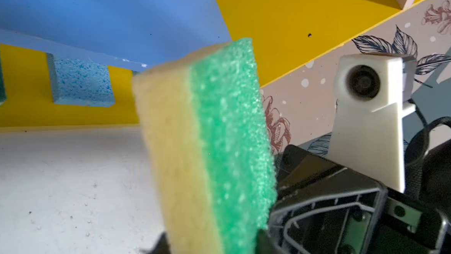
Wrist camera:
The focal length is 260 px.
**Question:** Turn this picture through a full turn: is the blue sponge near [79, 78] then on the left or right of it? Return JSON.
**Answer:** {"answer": "left"}

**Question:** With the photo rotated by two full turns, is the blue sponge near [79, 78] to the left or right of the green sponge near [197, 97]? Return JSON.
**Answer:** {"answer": "left"}

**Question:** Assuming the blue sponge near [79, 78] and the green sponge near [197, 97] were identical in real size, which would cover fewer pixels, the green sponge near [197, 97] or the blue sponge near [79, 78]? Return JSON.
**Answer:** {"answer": "the blue sponge"}

